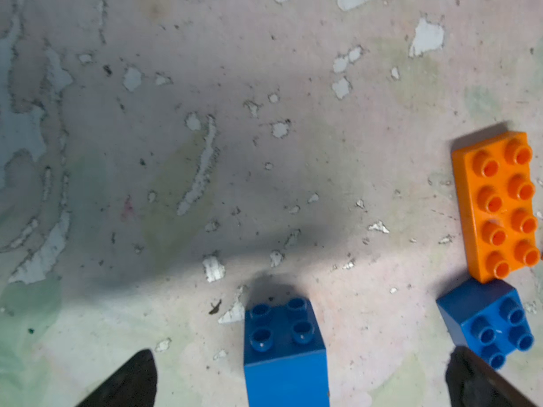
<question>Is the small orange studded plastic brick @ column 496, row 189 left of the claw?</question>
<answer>Nope</answer>
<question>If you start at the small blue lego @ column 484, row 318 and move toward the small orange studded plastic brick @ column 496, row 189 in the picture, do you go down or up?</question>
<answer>Up</answer>
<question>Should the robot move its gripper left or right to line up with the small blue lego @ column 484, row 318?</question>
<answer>Right</answer>
